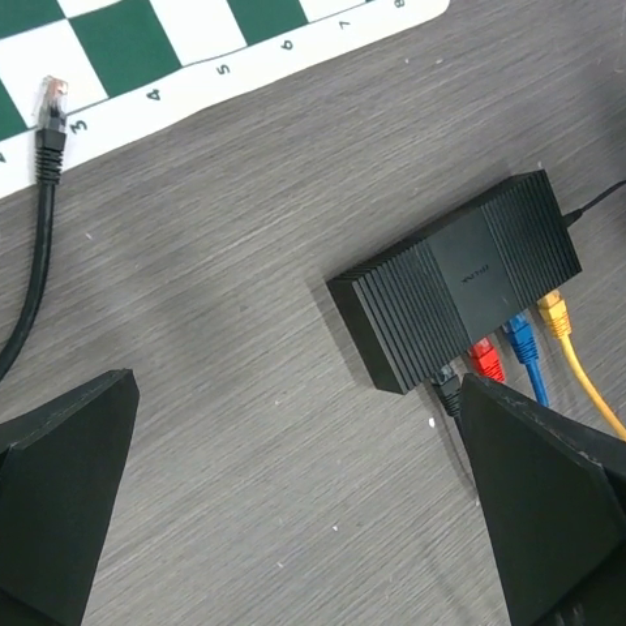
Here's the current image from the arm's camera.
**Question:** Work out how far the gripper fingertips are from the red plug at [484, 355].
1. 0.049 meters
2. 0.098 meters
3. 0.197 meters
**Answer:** 3

